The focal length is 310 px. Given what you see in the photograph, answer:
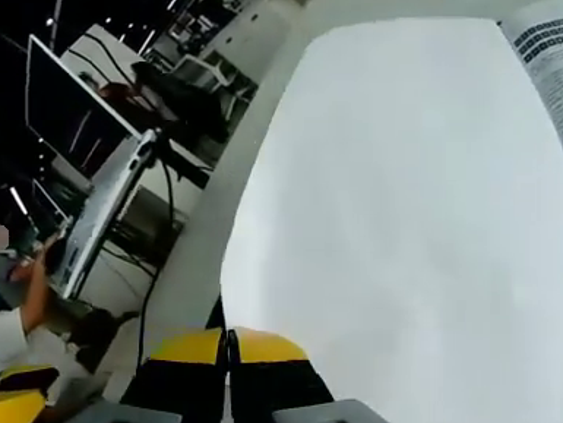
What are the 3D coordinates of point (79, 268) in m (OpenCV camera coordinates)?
(-0.243, 0.074, 0.315)

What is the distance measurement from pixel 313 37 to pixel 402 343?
1.994ft

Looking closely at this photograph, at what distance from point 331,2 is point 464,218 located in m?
0.71

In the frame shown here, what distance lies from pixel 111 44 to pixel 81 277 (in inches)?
184.91

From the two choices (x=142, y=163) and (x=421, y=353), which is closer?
(x=421, y=353)

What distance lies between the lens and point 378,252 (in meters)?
0.19

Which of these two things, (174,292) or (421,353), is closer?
(421,353)

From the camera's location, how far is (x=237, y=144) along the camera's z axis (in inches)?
20.49

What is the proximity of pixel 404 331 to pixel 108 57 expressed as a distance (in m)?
4.78

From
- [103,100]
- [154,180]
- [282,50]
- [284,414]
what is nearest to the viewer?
[284,414]

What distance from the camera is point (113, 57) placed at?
3573mm

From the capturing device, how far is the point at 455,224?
163 millimetres

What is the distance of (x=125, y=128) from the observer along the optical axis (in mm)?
379

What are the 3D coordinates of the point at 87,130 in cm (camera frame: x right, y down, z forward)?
(-32.0, -13.5, 42.7)

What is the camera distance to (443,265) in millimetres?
156

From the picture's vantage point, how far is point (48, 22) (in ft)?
7.93

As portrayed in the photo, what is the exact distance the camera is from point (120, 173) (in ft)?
1.24

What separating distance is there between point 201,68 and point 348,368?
314.2cm

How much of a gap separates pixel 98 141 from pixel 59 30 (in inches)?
167.79

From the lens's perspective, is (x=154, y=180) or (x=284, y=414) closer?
(x=284, y=414)

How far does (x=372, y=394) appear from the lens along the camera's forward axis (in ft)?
0.45

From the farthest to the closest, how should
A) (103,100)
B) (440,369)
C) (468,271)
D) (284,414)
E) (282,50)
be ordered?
(282,50) → (103,100) → (468,271) → (440,369) → (284,414)

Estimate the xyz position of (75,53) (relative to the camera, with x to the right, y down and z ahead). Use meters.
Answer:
(-2.835, -2.275, 3.233)
